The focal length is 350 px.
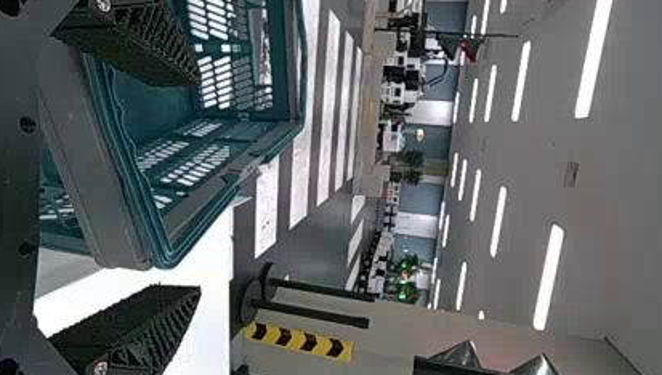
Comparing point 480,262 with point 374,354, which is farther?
point 480,262

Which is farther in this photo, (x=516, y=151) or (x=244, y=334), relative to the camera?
(x=516, y=151)

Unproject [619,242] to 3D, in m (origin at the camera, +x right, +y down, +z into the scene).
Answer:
(2.243, 0.431, 2.684)

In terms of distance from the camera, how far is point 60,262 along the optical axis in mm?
301

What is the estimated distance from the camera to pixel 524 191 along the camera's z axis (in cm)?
494.6

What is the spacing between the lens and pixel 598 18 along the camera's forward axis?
3.34 metres

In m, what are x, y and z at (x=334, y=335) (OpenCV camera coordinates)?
(0.023, 1.076, 2.519)

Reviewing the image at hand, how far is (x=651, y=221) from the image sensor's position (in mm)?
2378

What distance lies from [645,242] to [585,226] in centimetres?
80.2

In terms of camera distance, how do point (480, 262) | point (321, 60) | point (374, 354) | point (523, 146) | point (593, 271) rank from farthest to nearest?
point (480, 262) → point (523, 146) → point (321, 60) → point (593, 271) → point (374, 354)

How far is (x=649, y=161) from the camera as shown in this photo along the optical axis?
2456 millimetres

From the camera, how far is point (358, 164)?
674.9 centimetres

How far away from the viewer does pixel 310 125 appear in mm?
3566

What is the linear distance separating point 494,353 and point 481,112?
24.123 ft

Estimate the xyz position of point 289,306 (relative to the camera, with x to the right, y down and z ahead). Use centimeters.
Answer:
(-29.4, 84.3, 245.3)

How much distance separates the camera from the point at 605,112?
3091 millimetres

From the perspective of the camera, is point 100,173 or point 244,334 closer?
point 100,173

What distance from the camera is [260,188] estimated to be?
2.54 meters

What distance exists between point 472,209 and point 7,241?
900.4cm

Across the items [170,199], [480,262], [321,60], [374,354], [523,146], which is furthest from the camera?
[480,262]

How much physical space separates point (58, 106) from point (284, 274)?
3.29 metres

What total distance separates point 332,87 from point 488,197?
4.51 m

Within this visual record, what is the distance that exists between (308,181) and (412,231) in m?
9.72
